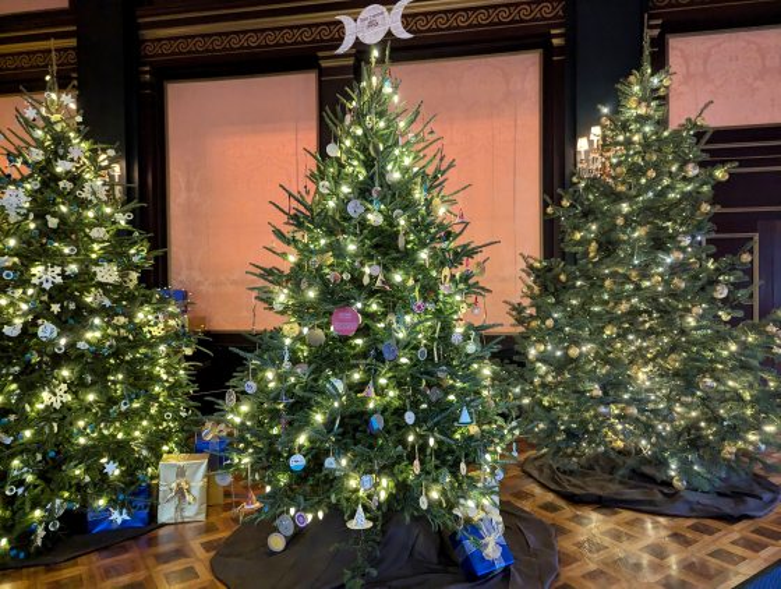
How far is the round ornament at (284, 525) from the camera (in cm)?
251.4
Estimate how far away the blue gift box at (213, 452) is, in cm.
387.9
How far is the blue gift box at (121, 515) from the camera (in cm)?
319.9
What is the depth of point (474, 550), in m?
2.529
